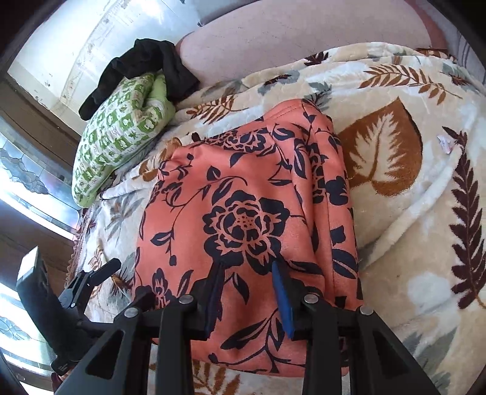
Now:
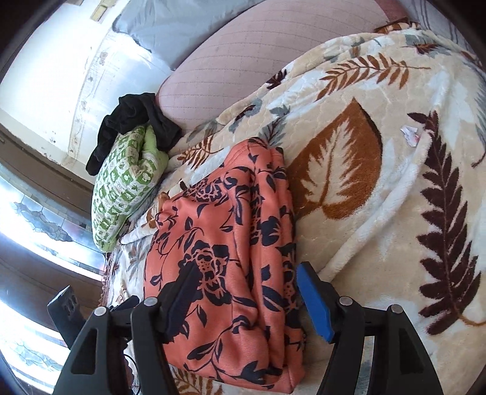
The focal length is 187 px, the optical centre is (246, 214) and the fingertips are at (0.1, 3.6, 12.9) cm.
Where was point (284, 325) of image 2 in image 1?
[356, 295]
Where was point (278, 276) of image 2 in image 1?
[352, 239]
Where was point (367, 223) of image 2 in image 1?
[416, 204]
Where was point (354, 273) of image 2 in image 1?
[403, 248]
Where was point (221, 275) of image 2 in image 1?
[272, 234]
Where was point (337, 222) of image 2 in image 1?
[386, 199]
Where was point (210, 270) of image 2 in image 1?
[253, 228]
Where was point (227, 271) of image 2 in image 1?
[287, 229]
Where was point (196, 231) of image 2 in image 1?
[233, 180]
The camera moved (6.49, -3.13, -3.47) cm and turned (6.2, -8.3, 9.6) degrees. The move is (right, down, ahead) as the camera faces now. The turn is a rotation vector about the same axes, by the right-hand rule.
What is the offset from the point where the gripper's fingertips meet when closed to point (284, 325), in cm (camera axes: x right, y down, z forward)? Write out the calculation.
Match in image 1: (356, 295)
Lens distortion: too large to triangulate
Estimated depth ≈ 11.7 cm
Right of the camera ≈ 2.8 cm
Down from the camera ≈ 8.1 cm
Offset = (right, down, depth) − fingertips = (2.8, 8.1, 11.7) − (0.1, 3.6, 12.9) = (2.7, 4.5, -1.2) cm
If I closed now, would that point be between the fingertips? no
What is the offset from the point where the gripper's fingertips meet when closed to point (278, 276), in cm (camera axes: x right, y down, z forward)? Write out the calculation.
Match in image 1: (352, 239)
Lens distortion: too large to triangulate
Estimated depth ≈ 13.3 cm
Right of the camera ≈ 2.4 cm
Down from the camera ≈ 4.6 cm
Offset = (right, down, depth) − fingertips = (2.4, 4.6, 13.3) − (0.1, 3.6, 12.9) = (2.3, 1.0, 0.4) cm
If I closed now, would that point be between the fingertips? maybe
